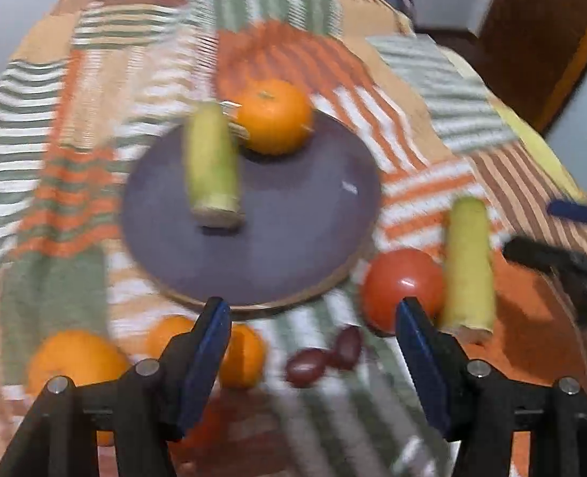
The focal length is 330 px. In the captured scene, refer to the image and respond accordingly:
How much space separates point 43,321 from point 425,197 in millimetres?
299

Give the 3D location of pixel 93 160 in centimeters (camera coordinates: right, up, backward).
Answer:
(-18.7, 6.9, -25.8)

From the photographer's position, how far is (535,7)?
1.133 m

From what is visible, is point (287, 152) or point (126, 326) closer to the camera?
point (126, 326)

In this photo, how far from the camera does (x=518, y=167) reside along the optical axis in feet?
0.887

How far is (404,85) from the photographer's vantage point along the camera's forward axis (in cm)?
31.7

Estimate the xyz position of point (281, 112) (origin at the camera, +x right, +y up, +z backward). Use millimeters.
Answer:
(-10, 94, -232)

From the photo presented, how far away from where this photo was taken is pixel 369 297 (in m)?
0.172

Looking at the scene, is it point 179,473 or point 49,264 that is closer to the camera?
point 179,473

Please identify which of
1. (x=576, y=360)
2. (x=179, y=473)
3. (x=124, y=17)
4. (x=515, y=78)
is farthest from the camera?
(x=515, y=78)

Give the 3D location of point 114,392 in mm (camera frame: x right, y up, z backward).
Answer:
(-48, -41, -71)

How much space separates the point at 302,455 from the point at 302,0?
0.535 m

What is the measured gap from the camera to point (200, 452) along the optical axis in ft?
0.477

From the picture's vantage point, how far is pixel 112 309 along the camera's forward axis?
18.9 centimetres

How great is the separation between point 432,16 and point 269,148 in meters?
2.011

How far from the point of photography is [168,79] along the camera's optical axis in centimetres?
29.0

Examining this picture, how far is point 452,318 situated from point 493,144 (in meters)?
0.234

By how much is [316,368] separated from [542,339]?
163 mm

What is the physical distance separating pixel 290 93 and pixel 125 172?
0.148 metres

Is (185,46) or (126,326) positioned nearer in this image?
(126,326)

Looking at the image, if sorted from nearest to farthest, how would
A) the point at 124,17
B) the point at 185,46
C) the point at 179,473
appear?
the point at 179,473 → the point at 185,46 → the point at 124,17

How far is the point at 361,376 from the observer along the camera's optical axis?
0.168m

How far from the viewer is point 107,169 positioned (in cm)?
24.3
